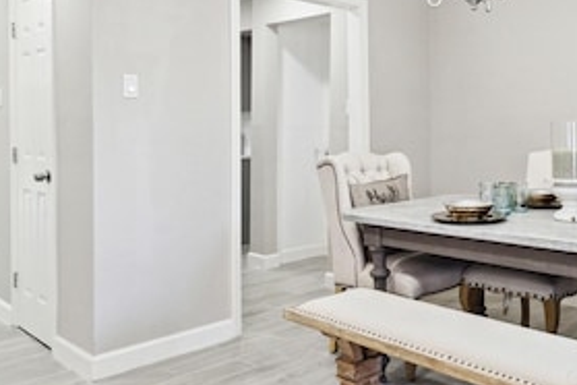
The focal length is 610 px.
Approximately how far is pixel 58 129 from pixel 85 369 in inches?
47.1

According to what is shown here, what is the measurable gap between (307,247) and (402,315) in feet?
11.1

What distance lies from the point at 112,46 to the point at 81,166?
0.60 metres

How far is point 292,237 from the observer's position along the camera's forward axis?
545 centimetres

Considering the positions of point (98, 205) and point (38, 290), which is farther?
point (38, 290)

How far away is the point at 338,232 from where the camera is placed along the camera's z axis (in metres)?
3.06

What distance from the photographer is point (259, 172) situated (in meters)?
5.42

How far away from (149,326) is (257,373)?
0.65 metres

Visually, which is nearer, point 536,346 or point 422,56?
point 536,346

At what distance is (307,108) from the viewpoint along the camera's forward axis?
17.8 feet

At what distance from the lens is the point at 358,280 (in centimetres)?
299

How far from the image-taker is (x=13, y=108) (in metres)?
4.05

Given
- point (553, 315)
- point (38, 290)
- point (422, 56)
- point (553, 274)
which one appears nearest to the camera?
point (553, 274)

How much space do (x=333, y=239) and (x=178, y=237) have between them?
2.88ft

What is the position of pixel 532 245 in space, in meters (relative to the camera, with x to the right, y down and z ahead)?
(0.86, 0.19, 2.05)

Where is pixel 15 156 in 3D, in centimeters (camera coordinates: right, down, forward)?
(-154, -24, 407)

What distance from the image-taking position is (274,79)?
5323 mm

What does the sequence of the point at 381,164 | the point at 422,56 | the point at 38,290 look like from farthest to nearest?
the point at 422,56, the point at 38,290, the point at 381,164

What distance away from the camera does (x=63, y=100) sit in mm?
3442

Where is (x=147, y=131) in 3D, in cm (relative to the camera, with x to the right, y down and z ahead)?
(-68, -33, 335)

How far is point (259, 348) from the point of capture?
3.47 metres

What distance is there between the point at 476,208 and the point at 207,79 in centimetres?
177

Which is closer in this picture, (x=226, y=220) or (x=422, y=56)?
(x=226, y=220)
